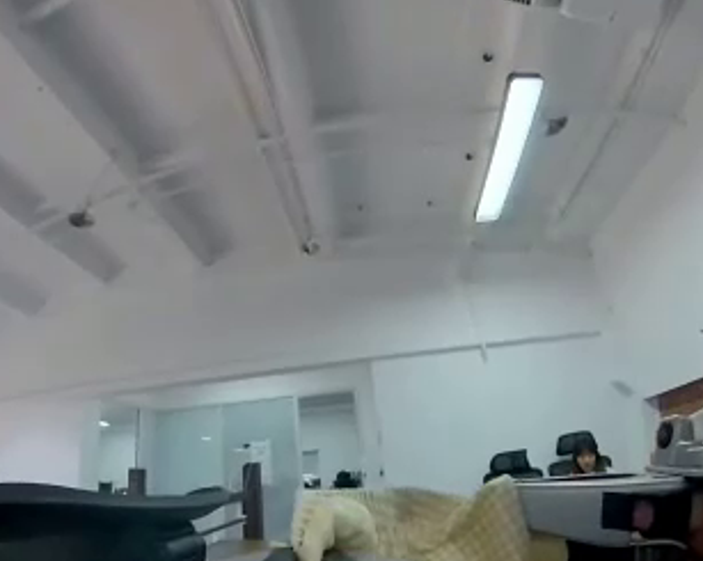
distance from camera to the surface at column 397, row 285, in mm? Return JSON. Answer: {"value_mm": 3633}
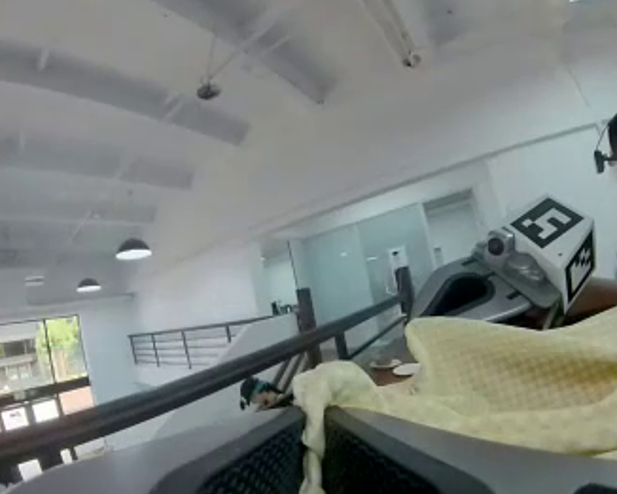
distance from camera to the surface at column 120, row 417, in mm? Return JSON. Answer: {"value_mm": 614}
